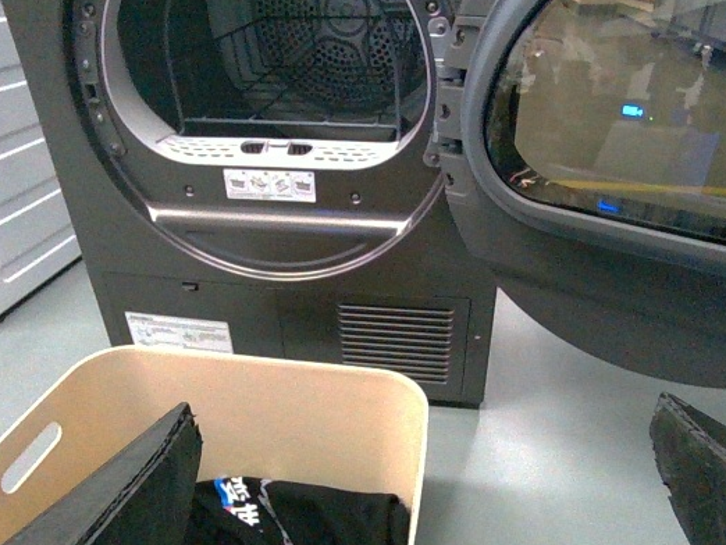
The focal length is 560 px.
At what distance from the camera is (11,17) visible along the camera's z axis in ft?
2.033

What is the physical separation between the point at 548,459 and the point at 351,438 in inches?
12.51

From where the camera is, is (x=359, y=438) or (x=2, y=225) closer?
(x=359, y=438)

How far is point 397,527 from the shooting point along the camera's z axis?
0.530 metres

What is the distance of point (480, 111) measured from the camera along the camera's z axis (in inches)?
18.96

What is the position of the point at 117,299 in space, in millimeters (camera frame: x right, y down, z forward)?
(-349, 39, 786)

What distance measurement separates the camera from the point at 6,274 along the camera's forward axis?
1.004 m

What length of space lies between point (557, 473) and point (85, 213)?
0.707 metres

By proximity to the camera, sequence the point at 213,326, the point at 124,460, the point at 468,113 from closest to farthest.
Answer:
the point at 124,460
the point at 468,113
the point at 213,326

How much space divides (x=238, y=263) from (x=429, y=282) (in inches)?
10.05

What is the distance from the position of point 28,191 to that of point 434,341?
807mm

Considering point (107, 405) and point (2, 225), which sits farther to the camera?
point (2, 225)

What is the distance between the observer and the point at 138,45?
0.703m

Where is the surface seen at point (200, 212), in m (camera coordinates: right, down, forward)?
(-0.209, -0.078, 0.719)

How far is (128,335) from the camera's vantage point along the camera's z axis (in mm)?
817

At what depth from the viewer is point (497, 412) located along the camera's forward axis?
810 mm

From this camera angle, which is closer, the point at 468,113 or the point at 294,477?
the point at 468,113

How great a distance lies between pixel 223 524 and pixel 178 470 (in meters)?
0.548

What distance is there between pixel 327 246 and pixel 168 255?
0.217 meters

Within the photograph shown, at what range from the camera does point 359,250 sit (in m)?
0.711

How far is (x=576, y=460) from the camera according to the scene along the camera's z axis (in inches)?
28.81

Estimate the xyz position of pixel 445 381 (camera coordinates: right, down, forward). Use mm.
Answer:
(117, 155, 783)

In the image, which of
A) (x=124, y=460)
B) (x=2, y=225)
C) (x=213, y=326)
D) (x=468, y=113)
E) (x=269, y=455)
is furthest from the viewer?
(x=2, y=225)
